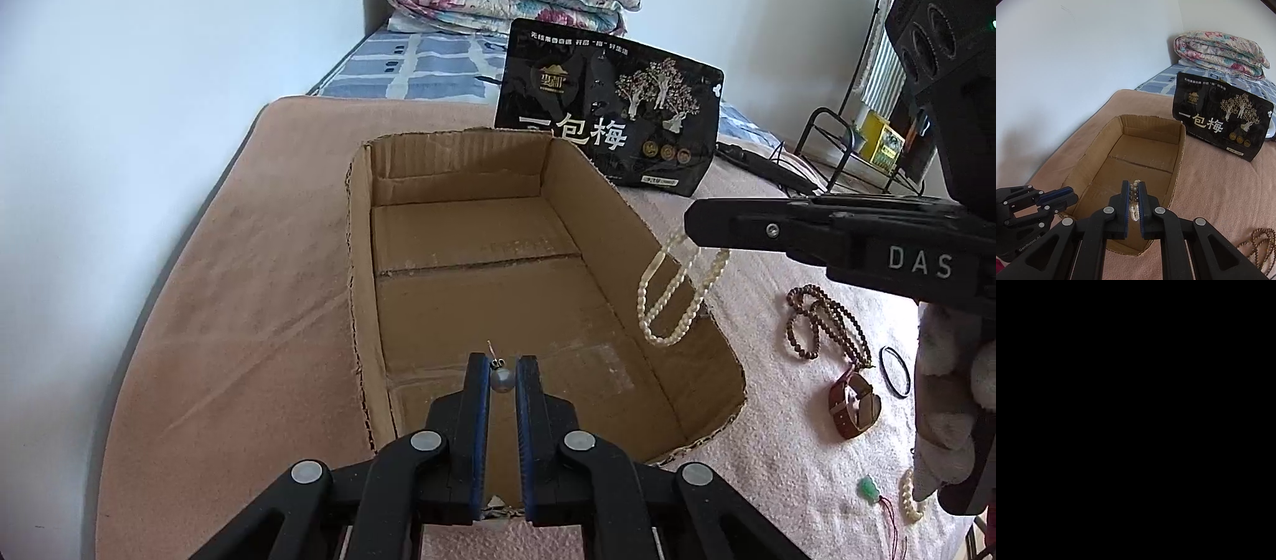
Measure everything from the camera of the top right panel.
1. I want to know how far the black snack bag at 1220,120 is from the camera.
~24.9 centimeters
2. What is the distance between the camera and pixel 1238,126?
~22.2 centimeters
3. Range to pixel 1206,135?
~28.2 centimeters
4. Is the distance from the camera to pixel 1231,187 greater than the distance to pixel 1161,102?
No
5. What's the depth of pixel 1026,213 in this frame?
~21.8 centimeters
6. Give the depth of pixel 1160,121 relative to the camera.
~29.1 centimeters
7. Tell me the distance from the camera to pixel 1031,69.
~23.3 centimeters
